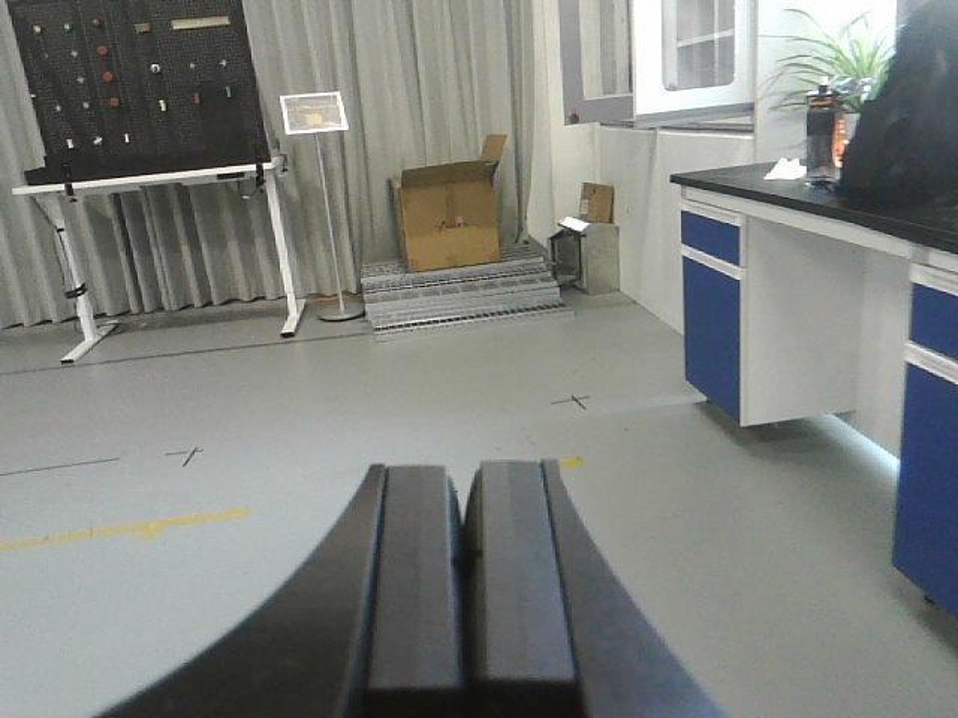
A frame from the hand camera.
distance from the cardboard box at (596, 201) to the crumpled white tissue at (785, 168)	189.4 cm
